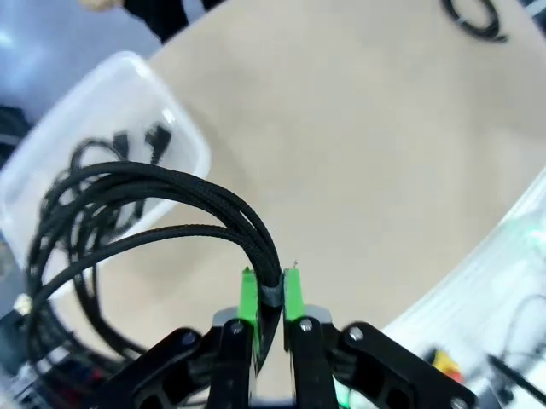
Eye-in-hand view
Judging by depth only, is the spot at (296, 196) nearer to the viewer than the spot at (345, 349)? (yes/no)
no
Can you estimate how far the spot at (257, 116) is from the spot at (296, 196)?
Somewhere around 5.3 inches.
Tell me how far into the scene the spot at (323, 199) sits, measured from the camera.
Maybe 17.9 inches.
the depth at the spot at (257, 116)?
Around 17.6 inches.
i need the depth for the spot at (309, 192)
I'd say 17.9 inches.
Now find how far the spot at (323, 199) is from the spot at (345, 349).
Close to 14.2 inches.
